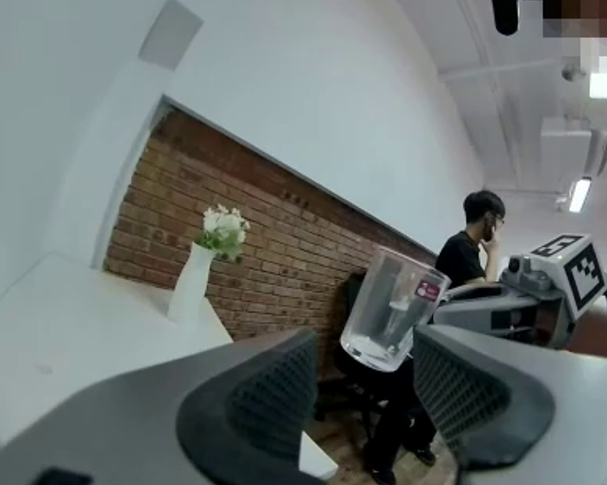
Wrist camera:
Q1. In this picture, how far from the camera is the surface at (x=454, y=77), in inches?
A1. 67.9 in.

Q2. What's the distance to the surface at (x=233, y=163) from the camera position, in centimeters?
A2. 113.4 cm.

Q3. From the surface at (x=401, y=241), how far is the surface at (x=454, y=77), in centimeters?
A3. 181.4 cm.

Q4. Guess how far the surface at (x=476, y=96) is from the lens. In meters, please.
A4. 1.890 m.

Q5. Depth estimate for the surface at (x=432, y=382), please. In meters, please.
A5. 0.075 m.

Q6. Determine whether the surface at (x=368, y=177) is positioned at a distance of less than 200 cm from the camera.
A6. Yep.

